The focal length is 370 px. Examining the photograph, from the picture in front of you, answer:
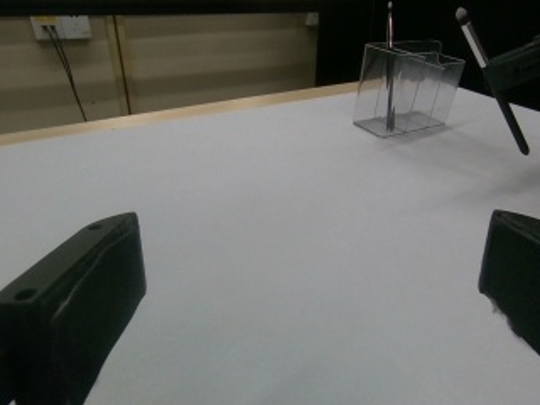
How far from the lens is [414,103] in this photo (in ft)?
1.473

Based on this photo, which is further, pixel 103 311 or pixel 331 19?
pixel 331 19

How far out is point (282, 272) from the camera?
0.251 metres

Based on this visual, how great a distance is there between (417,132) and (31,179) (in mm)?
441

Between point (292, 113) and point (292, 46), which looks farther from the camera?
point (292, 46)

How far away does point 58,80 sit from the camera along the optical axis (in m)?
1.300

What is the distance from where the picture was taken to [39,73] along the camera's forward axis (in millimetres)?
1259

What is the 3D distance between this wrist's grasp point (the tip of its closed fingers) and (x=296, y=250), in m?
0.161

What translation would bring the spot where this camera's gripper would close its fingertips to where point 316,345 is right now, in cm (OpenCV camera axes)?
(1.5, 7.3, 9.1)

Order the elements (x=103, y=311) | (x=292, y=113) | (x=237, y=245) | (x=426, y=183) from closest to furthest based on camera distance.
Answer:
(x=103, y=311) → (x=237, y=245) → (x=426, y=183) → (x=292, y=113)

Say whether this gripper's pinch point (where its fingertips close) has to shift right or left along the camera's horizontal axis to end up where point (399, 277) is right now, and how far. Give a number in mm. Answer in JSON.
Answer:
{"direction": "right", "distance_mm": 78}

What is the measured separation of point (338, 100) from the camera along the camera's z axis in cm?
57.2

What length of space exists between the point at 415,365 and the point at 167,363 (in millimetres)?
133

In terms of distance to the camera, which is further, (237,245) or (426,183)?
(426,183)

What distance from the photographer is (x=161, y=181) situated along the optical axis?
1.122 feet

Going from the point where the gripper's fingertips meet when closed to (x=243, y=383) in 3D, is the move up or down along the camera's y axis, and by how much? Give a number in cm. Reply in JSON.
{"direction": "down", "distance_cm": 8.4}

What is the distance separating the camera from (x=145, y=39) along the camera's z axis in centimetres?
141.3

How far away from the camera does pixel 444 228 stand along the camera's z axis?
302mm

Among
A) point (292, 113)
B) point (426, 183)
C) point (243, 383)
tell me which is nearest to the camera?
point (243, 383)

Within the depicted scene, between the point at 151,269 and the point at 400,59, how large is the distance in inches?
13.50

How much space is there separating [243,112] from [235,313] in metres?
0.342

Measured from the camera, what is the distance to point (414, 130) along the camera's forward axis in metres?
0.477

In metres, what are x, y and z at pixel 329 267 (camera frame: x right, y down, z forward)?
(0.042, 0.046, 0.257)

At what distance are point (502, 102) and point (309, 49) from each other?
1660mm

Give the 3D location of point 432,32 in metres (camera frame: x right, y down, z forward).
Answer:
(0.481, -0.501, 1.068)

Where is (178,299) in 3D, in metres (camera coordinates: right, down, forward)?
(-0.057, 0.060, 0.227)

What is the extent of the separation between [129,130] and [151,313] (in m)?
0.280
